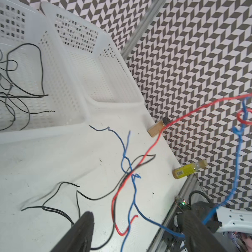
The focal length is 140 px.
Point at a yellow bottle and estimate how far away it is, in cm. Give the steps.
Location: (188, 171)
Opposite edges: (173, 175), (207, 163)
Apparent span = sqrt((207 - 173)**2 + (175 - 163)**2) = 36 px
Physical span ~ 15.2 cm
Distance from the camera = focal length * physical span / apparent span = 140 * 15.2 / 36 = 59.1 cm
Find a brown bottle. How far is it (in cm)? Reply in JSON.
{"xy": [157, 127], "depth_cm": 62.7}
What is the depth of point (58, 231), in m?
0.30
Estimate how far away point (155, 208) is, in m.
0.49
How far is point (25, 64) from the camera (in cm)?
41.8
